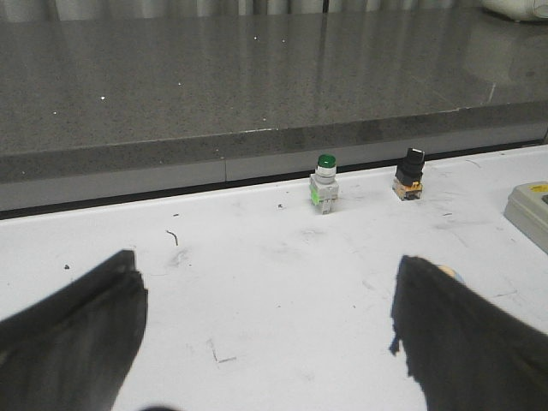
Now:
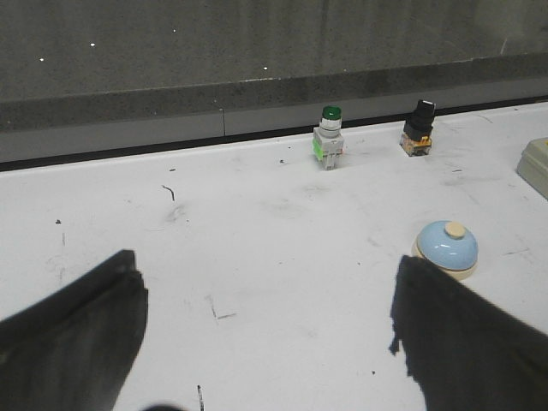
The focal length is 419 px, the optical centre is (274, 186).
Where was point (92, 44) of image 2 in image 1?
[103, 98]
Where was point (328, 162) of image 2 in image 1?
[324, 206]
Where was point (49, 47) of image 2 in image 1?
[62, 101]
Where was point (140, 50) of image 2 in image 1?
[148, 102]
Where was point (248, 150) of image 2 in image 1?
[248, 195]
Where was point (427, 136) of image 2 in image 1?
[418, 181]
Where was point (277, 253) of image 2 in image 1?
[276, 296]
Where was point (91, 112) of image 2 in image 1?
[100, 162]
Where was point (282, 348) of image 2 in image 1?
[281, 392]
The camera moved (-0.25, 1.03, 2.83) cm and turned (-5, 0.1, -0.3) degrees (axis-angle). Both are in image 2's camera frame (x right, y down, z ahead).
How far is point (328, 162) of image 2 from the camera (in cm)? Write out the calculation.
In image 1: (324, 206)
Lens distortion: small
Corrected for the turn = (324, 206) rotated by (5, -0.1, 0.3) degrees = (323, 170)
Parallax in y = 170 - 162 = 8 px, too small to triangulate
Depth by eye ≈ 55.1 cm
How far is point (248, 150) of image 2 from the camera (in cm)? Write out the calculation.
In image 1: (248, 195)
Lens distortion: small
Corrected for the turn = (248, 195) rotated by (5, -0.1, 0.3) degrees = (247, 158)
Parallax in y = 158 - 150 = 8 px, too small to triangulate
Depth by eye ≈ 59.1 cm
